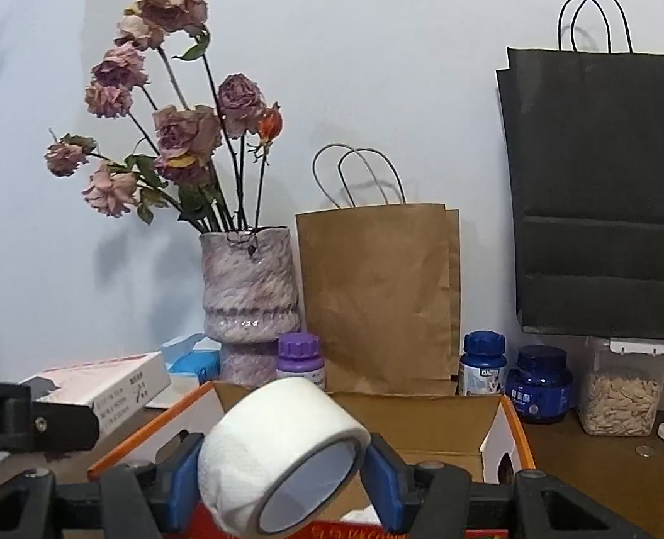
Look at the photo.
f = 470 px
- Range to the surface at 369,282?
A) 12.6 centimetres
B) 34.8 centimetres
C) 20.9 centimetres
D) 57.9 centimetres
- D
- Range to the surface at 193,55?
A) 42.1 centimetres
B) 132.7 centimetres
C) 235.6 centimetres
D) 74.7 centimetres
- A
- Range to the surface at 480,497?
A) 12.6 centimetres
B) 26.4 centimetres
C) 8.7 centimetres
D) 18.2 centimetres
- C
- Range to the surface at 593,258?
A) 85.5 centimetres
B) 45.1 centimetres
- B
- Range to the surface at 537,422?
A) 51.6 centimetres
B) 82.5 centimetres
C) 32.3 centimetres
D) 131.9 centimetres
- A
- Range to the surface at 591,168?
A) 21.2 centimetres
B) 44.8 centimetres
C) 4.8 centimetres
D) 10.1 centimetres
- B
